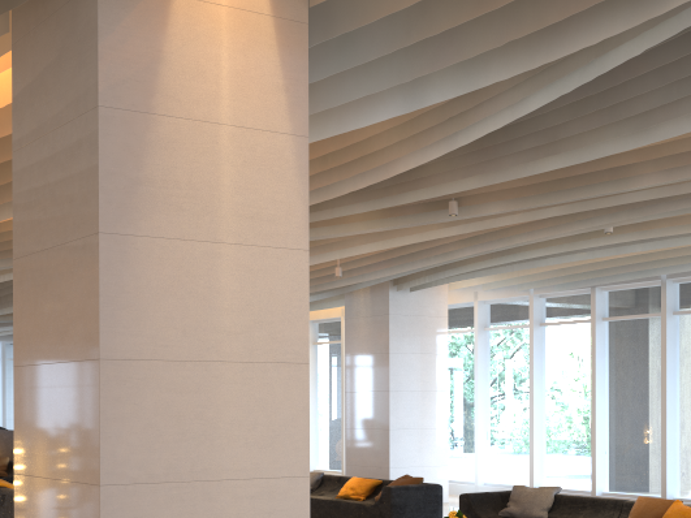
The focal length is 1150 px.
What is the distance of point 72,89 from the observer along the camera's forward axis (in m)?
6.09

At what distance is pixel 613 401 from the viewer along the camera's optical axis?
18318 mm

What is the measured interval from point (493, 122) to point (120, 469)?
3.76 meters

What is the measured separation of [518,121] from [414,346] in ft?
33.4

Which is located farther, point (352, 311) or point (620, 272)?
point (352, 311)

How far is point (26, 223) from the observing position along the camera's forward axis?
6564 millimetres

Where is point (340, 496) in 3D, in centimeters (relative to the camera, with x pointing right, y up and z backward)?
(-7, -335, -1611)

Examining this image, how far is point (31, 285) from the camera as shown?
645 cm

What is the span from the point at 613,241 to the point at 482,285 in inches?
282

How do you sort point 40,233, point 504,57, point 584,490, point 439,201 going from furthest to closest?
point 584,490 → point 439,201 → point 504,57 → point 40,233

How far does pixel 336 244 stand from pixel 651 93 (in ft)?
22.4

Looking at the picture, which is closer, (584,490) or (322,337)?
(584,490)

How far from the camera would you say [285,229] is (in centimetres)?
636

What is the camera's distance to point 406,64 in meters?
7.16

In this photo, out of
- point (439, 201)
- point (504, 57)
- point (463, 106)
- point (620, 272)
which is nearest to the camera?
point (504, 57)

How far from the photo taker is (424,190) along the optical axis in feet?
34.9

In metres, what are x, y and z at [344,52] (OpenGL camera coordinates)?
(-0.01, 1.23, -7.20)

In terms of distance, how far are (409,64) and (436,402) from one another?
41.6 feet

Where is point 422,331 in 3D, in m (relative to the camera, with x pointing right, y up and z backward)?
(1.27, -1.20, -19.22)

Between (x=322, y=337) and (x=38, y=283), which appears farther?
(x=322, y=337)

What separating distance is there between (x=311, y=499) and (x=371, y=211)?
555 centimetres

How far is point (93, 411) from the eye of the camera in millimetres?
5676

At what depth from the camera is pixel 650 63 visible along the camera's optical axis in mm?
7890
